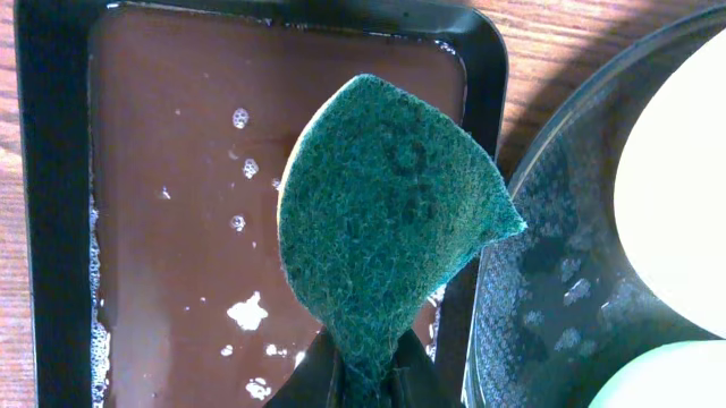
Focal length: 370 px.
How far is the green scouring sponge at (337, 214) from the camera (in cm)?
8.1
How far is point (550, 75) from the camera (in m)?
0.20
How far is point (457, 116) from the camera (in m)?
0.19
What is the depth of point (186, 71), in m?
0.17
